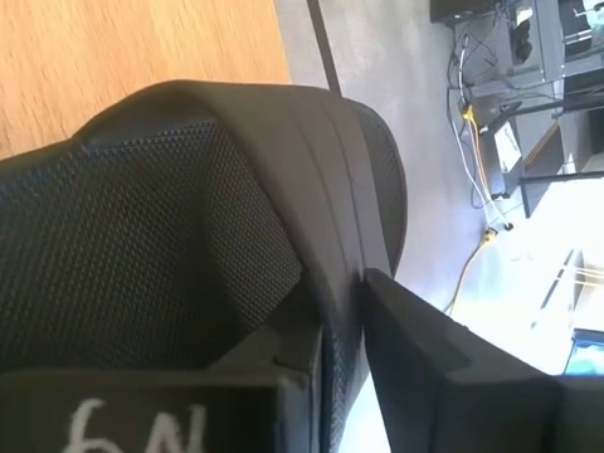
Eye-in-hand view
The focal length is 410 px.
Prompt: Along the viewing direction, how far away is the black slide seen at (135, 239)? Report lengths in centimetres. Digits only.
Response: 11.7

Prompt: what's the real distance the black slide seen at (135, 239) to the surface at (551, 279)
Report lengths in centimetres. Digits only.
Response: 465.0

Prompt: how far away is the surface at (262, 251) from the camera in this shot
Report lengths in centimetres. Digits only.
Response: 13.5

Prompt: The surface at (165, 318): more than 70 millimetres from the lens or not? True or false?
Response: True.

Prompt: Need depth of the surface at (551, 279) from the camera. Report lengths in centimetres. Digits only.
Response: 401.1

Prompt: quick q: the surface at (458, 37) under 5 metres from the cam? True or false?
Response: True.

